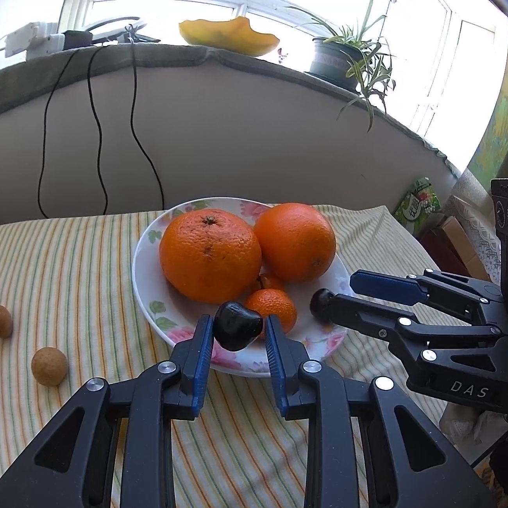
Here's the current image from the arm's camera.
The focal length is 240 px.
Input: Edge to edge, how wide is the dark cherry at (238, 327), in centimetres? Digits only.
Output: 2.4
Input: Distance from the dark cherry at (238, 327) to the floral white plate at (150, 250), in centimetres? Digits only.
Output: 9.9
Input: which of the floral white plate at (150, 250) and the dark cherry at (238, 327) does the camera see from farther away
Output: floral white plate
